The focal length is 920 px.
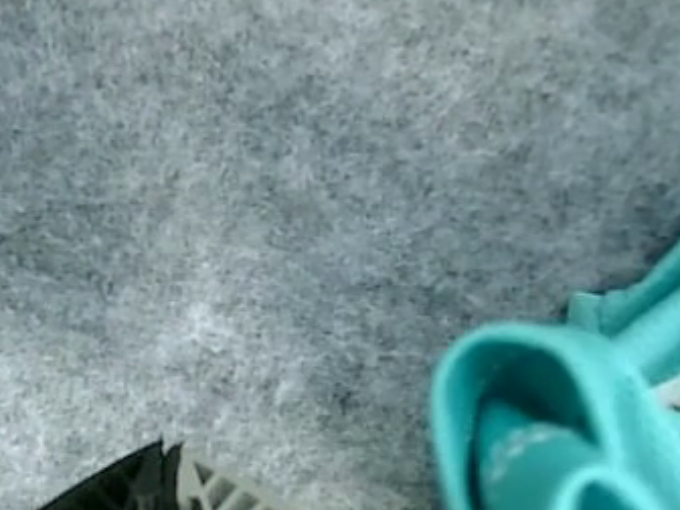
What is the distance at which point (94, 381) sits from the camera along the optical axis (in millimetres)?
136

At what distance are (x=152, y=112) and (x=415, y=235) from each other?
1.66 inches

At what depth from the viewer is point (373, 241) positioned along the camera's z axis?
138 millimetres

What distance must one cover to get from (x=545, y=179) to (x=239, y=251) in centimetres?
4.5

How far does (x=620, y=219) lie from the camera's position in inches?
5.57

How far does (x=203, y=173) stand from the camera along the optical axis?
132mm

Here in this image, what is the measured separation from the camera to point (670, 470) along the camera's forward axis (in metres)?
0.10

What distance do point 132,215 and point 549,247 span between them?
2.40 inches

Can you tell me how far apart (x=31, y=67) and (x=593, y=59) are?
0.08 meters

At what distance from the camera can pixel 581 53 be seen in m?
0.14

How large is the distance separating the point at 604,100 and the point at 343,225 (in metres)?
0.04

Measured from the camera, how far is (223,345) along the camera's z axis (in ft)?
0.45

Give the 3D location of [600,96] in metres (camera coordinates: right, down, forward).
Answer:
(0.036, -0.022, 0.138)

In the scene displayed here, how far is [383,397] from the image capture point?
0.14m

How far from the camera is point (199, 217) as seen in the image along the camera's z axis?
13.3 cm

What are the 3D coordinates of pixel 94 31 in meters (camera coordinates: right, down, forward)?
(-0.034, -0.031, 0.127)

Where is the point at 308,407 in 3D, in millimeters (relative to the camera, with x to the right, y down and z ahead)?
(-5, 23, 141)

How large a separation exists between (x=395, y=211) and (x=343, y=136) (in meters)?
0.01
